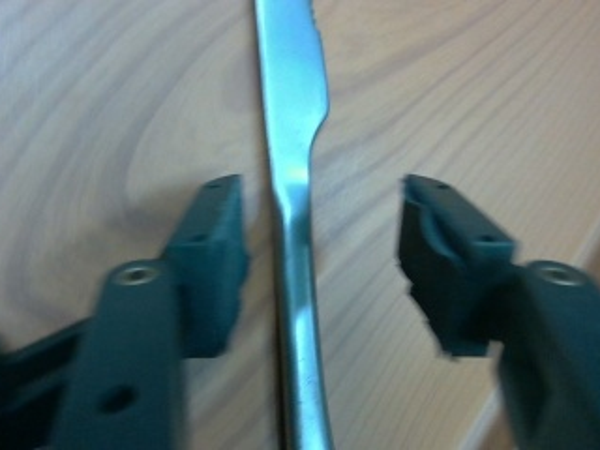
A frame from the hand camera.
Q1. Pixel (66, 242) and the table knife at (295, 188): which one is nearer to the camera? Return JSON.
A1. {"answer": "pixel (66, 242)"}

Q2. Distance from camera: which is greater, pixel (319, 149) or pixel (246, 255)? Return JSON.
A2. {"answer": "pixel (319, 149)"}

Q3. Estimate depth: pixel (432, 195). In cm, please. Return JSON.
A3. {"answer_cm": 9.2}

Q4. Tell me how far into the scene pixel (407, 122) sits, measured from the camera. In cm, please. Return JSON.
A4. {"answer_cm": 14.3}

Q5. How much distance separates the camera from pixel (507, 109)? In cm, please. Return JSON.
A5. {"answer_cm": 16.4}

